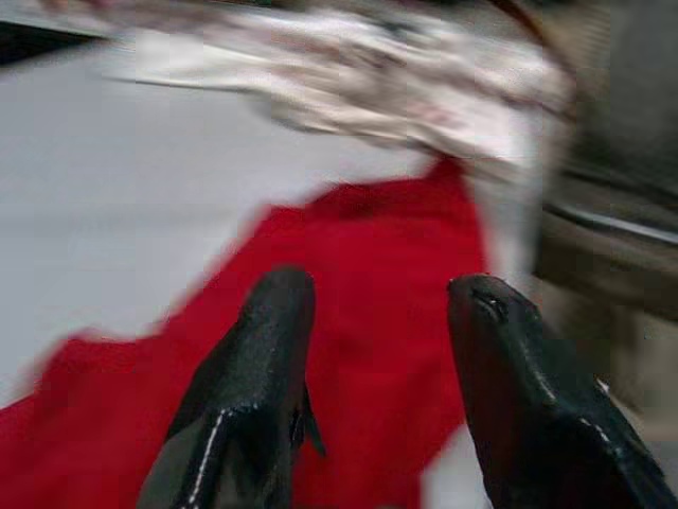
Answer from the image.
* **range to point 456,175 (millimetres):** 403
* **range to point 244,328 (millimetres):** 71
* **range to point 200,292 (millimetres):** 258
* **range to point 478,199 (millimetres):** 378
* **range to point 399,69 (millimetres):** 462
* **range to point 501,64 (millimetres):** 523
